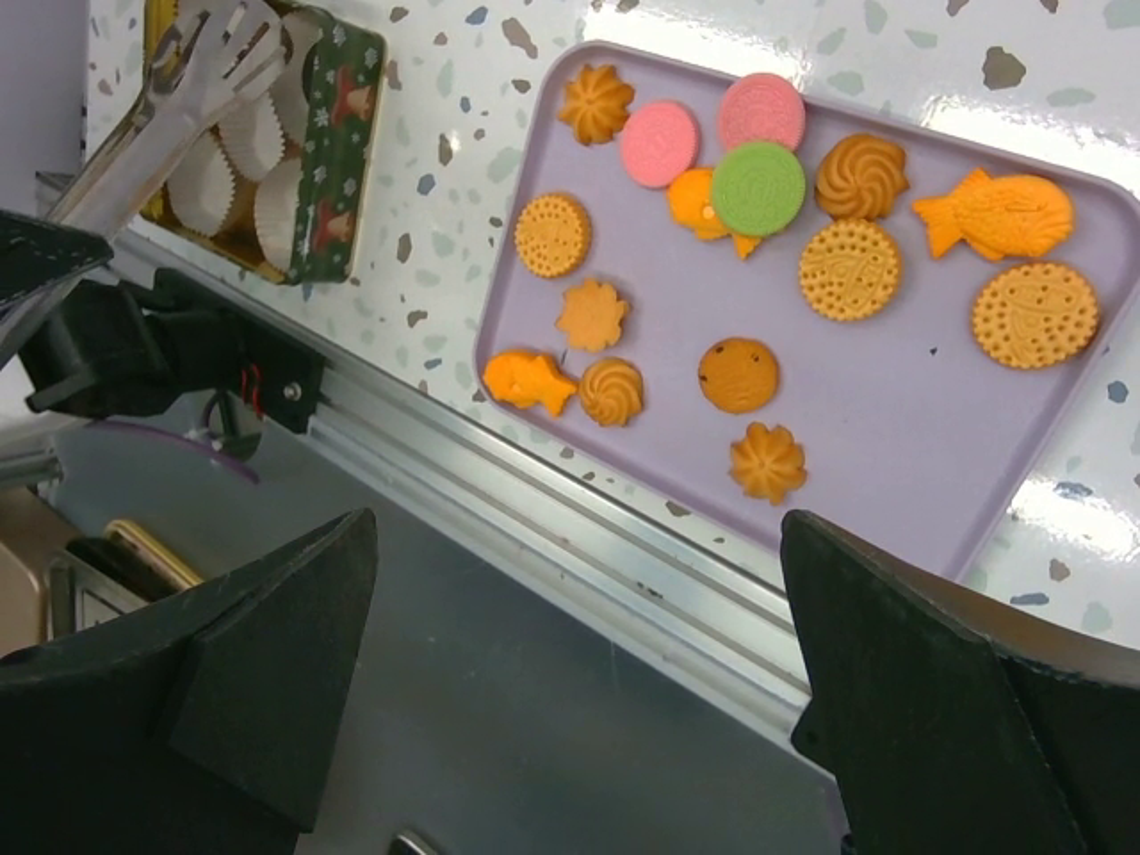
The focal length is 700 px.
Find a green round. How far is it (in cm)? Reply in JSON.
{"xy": [757, 191], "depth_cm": 33.7}
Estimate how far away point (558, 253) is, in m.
0.405
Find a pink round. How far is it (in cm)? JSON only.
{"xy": [659, 138], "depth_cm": 36.8}
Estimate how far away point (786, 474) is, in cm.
37.3
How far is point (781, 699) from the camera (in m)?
0.411
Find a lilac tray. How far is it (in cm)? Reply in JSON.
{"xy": [920, 435], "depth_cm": 34.5}
